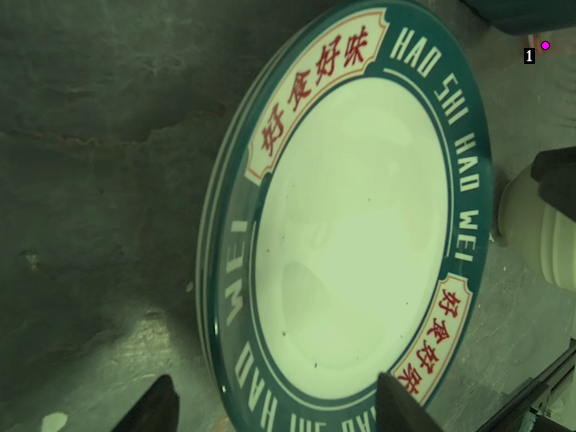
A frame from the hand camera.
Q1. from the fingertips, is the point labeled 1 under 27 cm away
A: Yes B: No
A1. B

